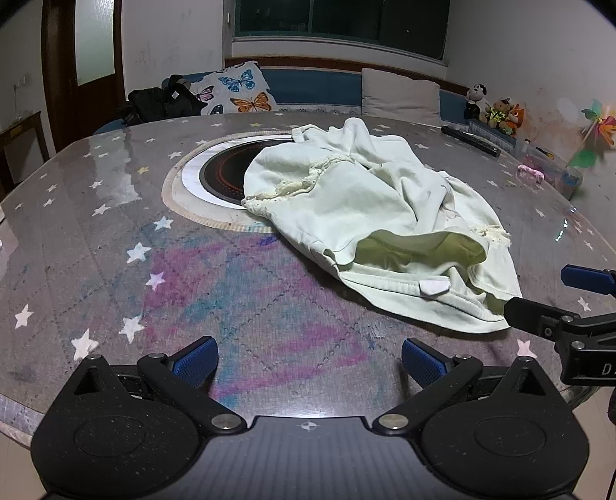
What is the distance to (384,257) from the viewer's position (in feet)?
0.683

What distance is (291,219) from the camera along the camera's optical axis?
0.780 feet

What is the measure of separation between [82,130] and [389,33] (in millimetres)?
2919

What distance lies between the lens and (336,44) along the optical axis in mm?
1891

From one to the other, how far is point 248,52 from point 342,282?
2556 mm

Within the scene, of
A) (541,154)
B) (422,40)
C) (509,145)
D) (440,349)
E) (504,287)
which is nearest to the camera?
(440,349)

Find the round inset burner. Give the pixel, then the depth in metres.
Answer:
(223, 173), 0.336 metres

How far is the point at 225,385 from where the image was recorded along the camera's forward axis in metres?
0.141

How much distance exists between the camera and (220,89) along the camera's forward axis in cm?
136.7

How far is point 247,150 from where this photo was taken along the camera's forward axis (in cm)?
39.9

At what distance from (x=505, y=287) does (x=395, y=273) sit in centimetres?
9.5

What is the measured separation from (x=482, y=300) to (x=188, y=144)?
0.465 meters

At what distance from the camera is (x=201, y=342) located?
128mm

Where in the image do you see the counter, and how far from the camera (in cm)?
[116, 239], 22.5 cm

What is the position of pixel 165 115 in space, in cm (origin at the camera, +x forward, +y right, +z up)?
(121.2, -76.5, 82.0)

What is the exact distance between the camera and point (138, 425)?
0.166 ft

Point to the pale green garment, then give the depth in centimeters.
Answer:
(370, 215), 24.6 centimeters

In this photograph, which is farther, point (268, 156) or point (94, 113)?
point (94, 113)

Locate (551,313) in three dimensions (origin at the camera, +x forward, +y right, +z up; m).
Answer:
(0.113, 0.130, -0.023)

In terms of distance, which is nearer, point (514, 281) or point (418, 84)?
point (514, 281)
